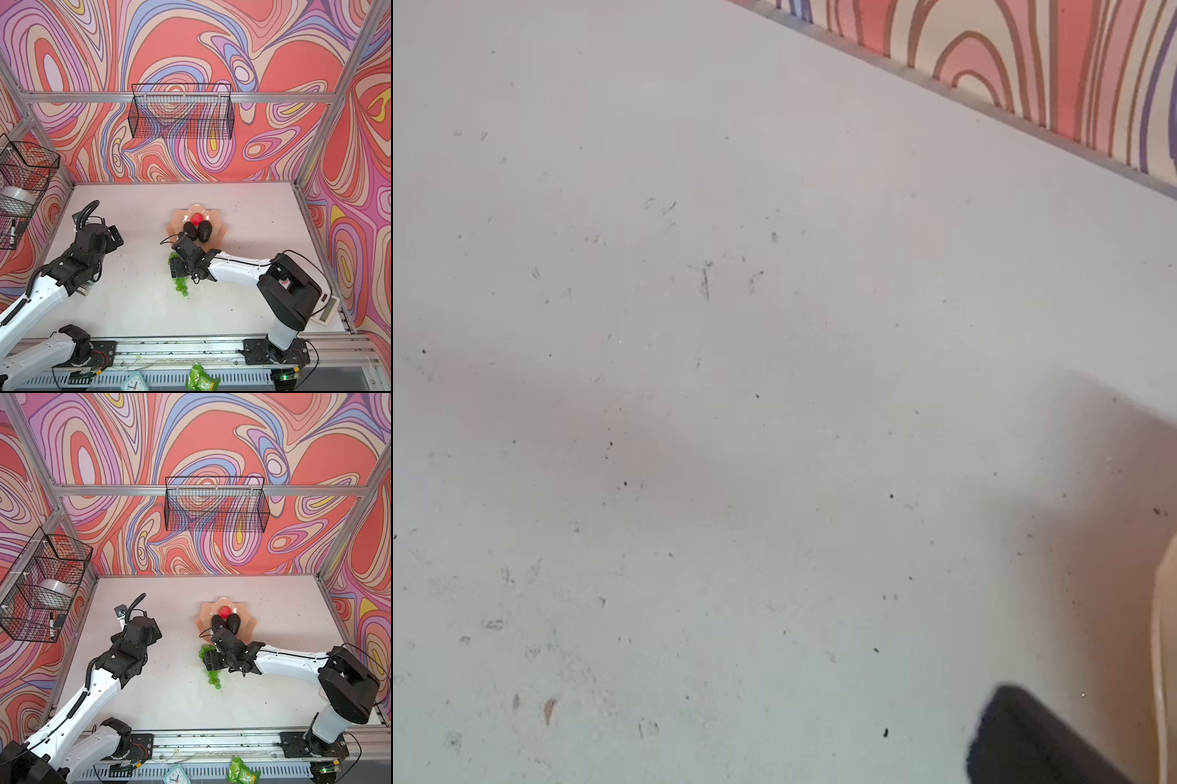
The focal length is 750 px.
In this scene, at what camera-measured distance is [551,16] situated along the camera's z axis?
41.8cm

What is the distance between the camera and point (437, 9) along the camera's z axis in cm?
38.5

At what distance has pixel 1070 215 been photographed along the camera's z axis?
507 mm

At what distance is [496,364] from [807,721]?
0.185 m

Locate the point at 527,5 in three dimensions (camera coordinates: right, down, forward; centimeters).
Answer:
(-15.4, -21.8, 41.3)

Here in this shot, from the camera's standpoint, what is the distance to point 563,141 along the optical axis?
38.2 cm

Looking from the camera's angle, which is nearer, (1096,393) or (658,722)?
(658,722)

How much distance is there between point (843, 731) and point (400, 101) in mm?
345

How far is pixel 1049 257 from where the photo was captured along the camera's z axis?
484 millimetres

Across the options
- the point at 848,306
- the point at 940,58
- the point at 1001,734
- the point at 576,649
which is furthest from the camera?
the point at 940,58

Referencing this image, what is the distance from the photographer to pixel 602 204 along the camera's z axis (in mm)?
376

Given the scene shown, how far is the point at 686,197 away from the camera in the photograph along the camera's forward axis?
400 millimetres

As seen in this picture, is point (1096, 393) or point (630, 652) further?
point (1096, 393)

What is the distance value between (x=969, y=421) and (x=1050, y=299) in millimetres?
104

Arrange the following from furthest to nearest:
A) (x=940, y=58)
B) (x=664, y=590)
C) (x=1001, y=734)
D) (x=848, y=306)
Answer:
(x=940, y=58) > (x=848, y=306) > (x=664, y=590) > (x=1001, y=734)

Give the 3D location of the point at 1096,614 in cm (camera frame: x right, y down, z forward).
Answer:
(13.0, 9.0, 39.2)

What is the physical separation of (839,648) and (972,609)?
6.6 centimetres

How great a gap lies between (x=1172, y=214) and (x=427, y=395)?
0.473 m

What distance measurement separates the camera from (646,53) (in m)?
0.434

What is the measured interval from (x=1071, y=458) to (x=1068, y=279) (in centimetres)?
11.0

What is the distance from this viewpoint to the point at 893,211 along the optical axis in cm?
45.3

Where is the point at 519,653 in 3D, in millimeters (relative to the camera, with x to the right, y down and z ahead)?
(-101, 93, 278)

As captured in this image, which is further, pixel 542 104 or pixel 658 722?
pixel 542 104
